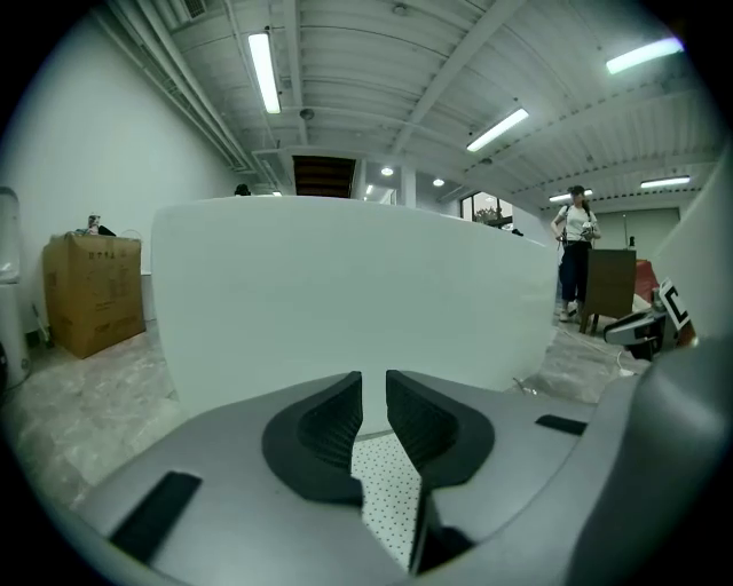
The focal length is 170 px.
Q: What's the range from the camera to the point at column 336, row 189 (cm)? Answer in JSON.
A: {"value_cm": 367.4}
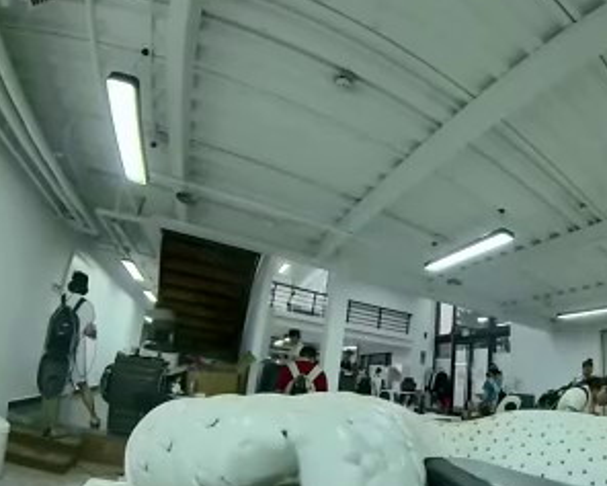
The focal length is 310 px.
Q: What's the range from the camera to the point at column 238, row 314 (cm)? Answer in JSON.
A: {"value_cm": 481.7}
